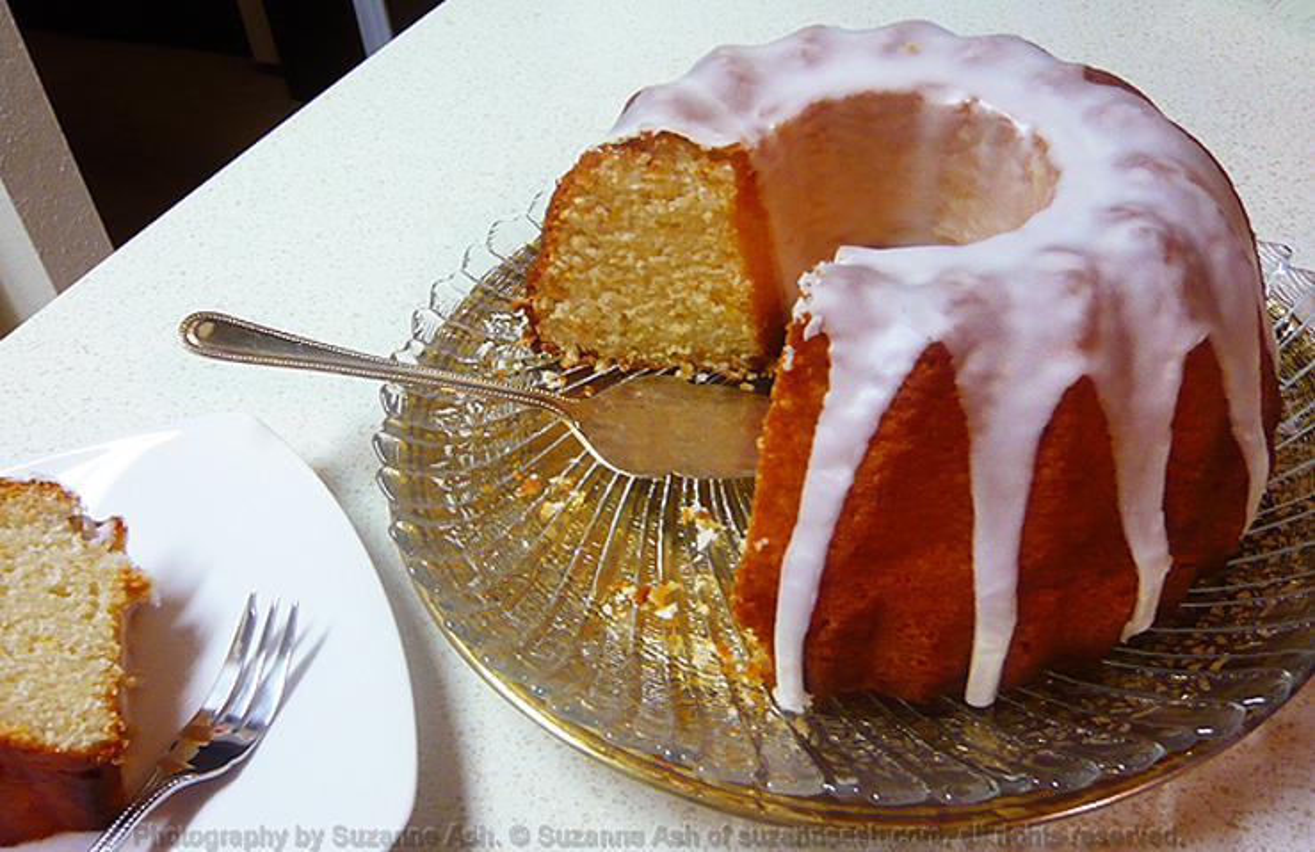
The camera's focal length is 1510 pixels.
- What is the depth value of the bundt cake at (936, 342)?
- 0.411 m.
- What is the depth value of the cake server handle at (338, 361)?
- 0.495 m.
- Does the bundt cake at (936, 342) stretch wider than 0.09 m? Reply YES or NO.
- YES.
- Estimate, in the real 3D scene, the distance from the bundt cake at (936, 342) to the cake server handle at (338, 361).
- 0.199 m.
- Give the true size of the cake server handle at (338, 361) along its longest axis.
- 0.130 m.
